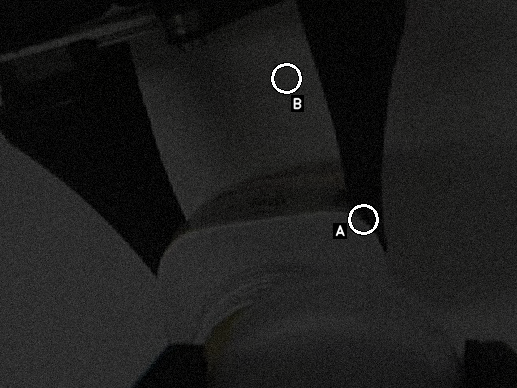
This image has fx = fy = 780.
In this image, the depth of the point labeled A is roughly 7.5 inches.
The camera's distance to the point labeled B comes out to 10.6 inches.
